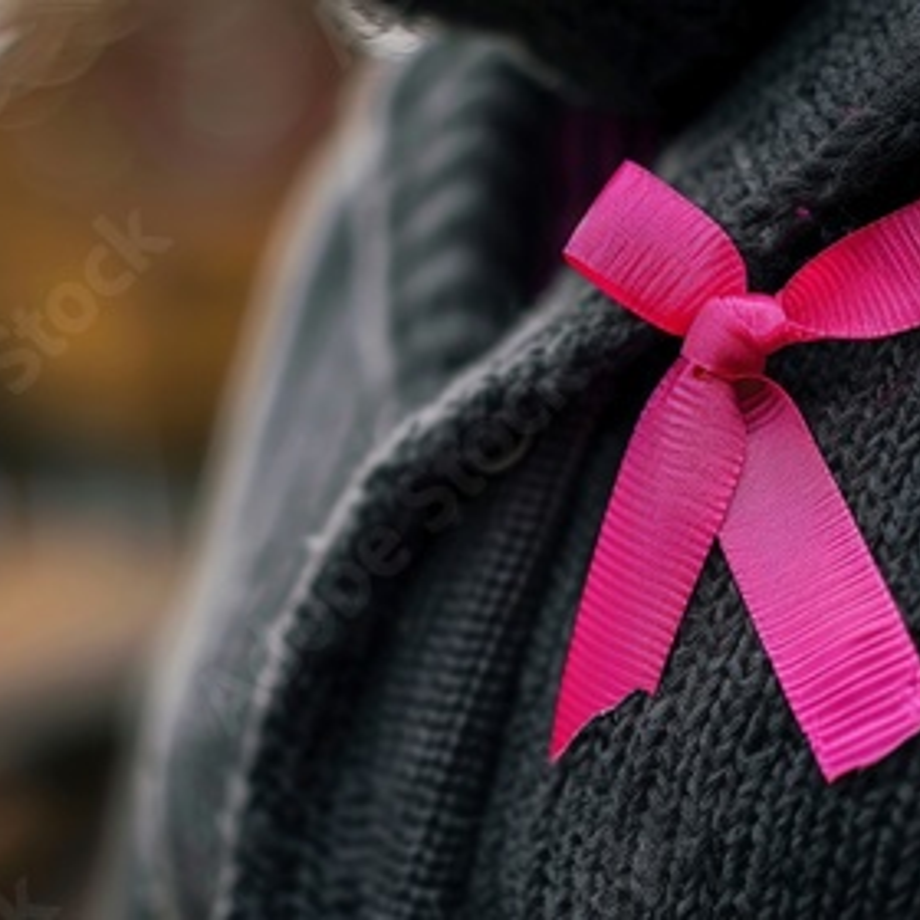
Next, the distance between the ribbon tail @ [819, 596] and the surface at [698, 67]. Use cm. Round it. 9 centimetres
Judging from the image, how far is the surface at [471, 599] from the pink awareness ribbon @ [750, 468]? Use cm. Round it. 5 centimetres
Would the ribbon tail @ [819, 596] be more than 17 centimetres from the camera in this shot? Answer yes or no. Yes
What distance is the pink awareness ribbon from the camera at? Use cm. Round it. 34 centimetres
